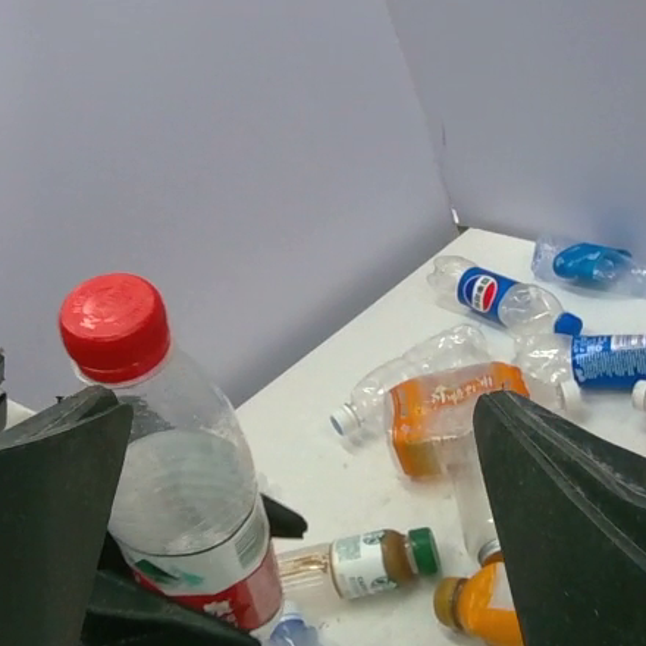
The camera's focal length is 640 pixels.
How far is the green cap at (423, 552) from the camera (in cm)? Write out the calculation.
Physical size ≈ 3.9 cm
Edge pixels: (418, 529), (429, 575)
Size in the image = √((429 − 418)² + (575 − 529)²) = 47 px
Distance = focal length × physical size ÷ size in the image = 640 × 3.9 ÷ 47 = 53.1 cm
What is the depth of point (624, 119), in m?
0.721
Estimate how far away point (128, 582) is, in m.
0.273
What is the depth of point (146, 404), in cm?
20.7
